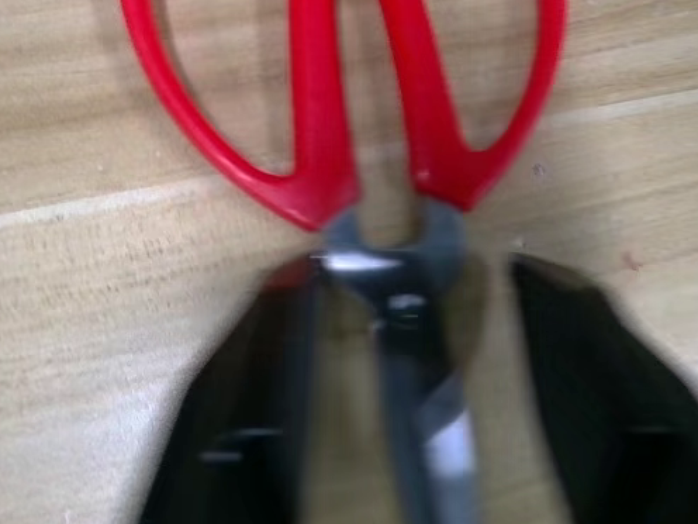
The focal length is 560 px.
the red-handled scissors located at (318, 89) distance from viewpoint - 10.5 cm
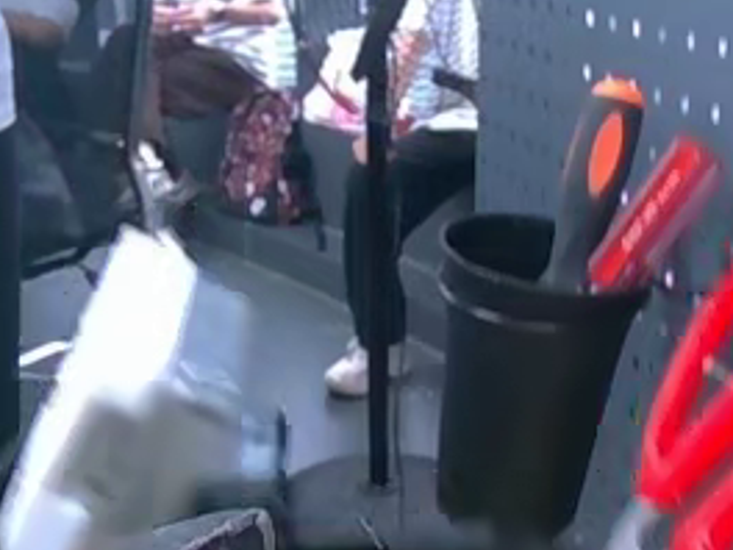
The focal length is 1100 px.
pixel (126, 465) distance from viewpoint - 24.4 cm
